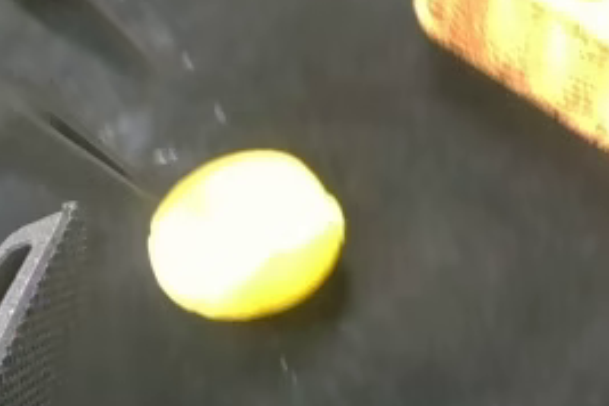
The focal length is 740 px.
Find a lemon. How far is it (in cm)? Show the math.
Pixel: (247, 231)
Opposite edges: (154, 266), (338, 205)
Span in the image = sqrt((338 - 154)^2 + (266 - 205)^2) = 194 px
Real span ≈ 8.1 cm
Depth = focal length * real span / span in the image = 740 * 8.1 / 194 = 30.9 cm
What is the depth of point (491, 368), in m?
0.31
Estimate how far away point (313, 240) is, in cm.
30.6
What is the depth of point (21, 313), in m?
0.10
